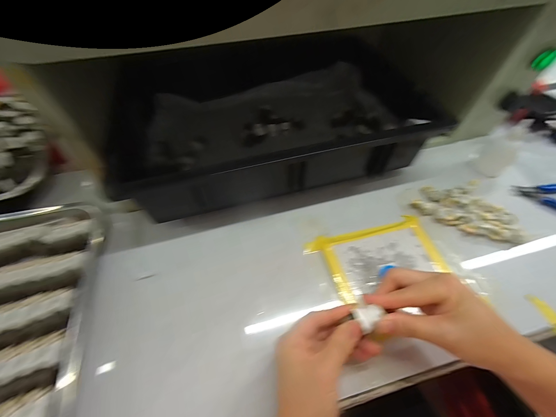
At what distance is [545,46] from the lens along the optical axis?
1.084ft

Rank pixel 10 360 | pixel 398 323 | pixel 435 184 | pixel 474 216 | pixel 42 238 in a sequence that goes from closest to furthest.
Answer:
1. pixel 398 323
2. pixel 10 360
3. pixel 42 238
4. pixel 474 216
5. pixel 435 184

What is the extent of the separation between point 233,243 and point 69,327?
189mm

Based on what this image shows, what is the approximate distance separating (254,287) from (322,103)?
36.7 centimetres

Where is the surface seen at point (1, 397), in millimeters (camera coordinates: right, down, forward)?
(-253, 174, 222)

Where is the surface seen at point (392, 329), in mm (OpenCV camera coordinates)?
(102, 107, 216)

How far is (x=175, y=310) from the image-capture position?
284mm

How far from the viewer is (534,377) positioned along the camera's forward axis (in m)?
0.18

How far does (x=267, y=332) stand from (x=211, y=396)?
0.08 metres

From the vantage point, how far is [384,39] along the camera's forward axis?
429 millimetres

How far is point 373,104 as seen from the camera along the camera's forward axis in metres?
0.45

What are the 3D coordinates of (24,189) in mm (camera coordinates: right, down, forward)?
(-374, -29, 358)

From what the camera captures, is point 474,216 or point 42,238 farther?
point 474,216

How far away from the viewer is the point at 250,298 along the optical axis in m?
0.30

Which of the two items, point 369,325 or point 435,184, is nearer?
point 369,325

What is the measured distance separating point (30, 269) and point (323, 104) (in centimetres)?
50.9

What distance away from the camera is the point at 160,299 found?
0.946ft

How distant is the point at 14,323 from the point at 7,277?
0.206 feet

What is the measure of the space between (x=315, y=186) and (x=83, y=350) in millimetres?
349

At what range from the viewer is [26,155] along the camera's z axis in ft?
1.21

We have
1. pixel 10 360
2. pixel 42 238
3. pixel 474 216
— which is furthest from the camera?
pixel 474 216

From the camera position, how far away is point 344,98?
1.567 feet

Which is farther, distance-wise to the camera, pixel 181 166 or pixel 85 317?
pixel 181 166
